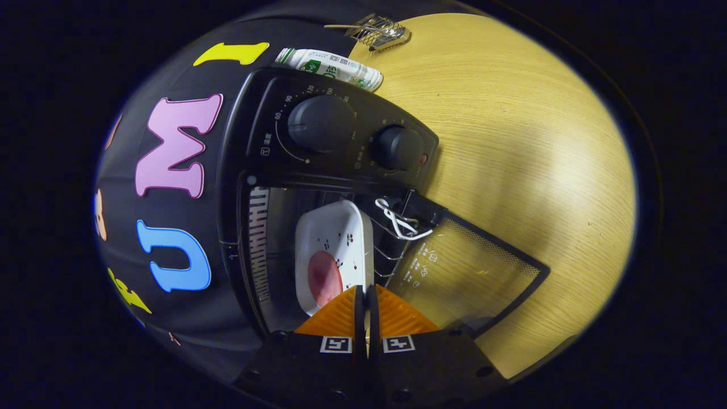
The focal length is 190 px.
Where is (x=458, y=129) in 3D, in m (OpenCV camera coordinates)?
(0.099, -0.105, 0.169)

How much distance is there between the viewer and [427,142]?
15.3 cm

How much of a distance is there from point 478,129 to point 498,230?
0.12m

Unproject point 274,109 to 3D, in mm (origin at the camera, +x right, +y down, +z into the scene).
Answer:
(-47, -59, 72)

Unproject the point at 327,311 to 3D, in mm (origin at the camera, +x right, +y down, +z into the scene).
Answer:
(-26, 73, 102)

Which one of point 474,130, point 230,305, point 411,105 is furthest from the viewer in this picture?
point 230,305

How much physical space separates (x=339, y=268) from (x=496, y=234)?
15.8 centimetres

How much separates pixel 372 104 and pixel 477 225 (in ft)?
0.50

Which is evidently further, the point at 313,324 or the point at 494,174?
the point at 494,174

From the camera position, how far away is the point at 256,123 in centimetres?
6.9

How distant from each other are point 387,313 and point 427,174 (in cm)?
14.7

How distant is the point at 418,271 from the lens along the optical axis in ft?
0.69

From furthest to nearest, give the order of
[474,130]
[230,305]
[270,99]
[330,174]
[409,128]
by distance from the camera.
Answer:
[230,305] → [474,130] → [409,128] → [330,174] → [270,99]

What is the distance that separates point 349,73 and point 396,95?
0.09 m

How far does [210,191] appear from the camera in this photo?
408 mm

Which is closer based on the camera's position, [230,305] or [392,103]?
[392,103]

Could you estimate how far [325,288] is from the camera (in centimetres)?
19.8

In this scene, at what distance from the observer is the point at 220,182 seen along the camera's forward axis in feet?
0.23

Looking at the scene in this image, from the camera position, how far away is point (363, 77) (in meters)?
0.24

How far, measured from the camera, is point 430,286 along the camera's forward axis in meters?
0.19

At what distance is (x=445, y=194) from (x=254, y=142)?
0.593ft

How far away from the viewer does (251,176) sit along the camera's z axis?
8.1 centimetres

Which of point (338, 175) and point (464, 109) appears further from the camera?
point (464, 109)
